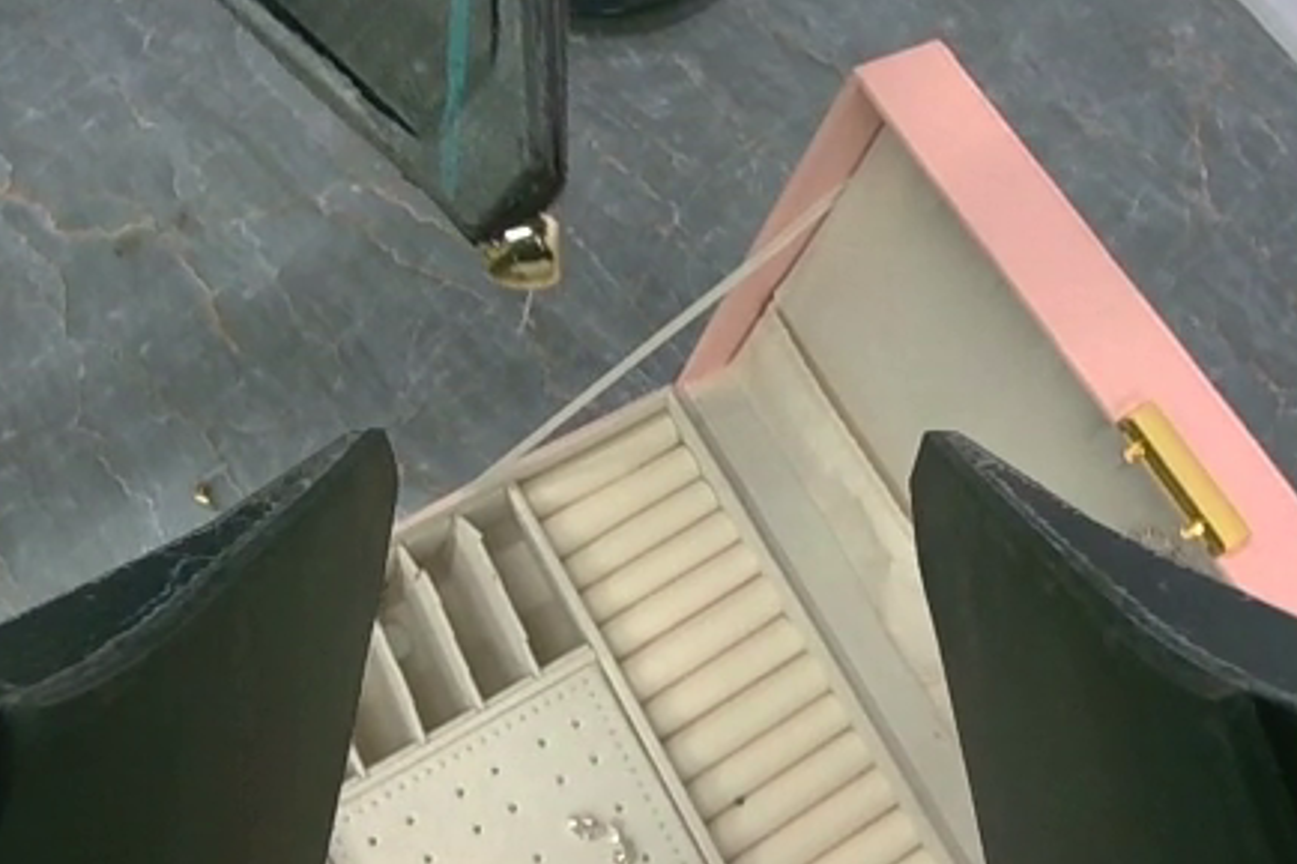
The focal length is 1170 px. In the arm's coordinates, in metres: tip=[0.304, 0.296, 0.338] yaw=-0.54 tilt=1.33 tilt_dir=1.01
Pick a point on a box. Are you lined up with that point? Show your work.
Box: at (655, 772)
Spot straight below the gripper: (595, 709)
Error right in the image ~ 0.019 m
Error up in the image ~ -0.019 m
Image right, in the arm's axes = (cos(yaw), sin(yaw)) = (cos(-0.54), sin(-0.54)) = (0.858, -0.514)
Image up, in the arm's axes = (-sin(yaw), cos(yaw)) = (0.514, 0.858)
Move = error right * image right + error up * image up = 0.019 * (0.858, -0.514) + (-0.019) * (0.514, 0.858) = (0.007, -0.026) m
Target = tip + move = (0.304, 0.296) + (0.007, -0.026) = (0.311, 0.270) m
Distance to move = sqrt(0.007**2 + (-0.026)**2) = 0.027 m
Lined up (within 0.02 m)? 0.027 >= 0.02, so no
